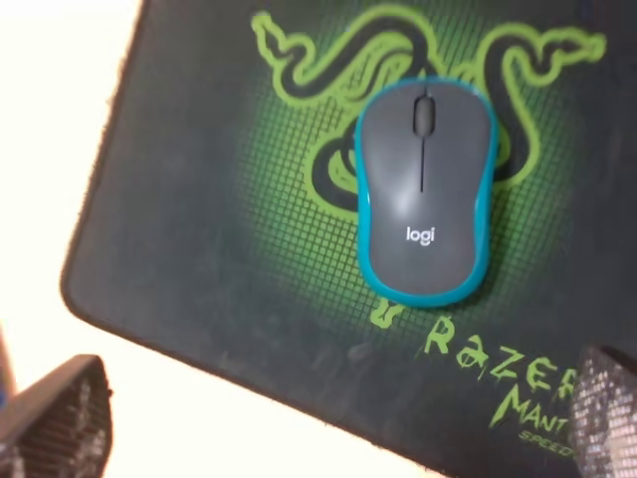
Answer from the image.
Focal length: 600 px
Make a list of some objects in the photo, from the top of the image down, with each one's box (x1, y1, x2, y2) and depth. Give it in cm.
- black green mouse pad: [62, 0, 637, 478], 29.6 cm
- gray and teal mouse: [355, 79, 499, 307], 24.7 cm

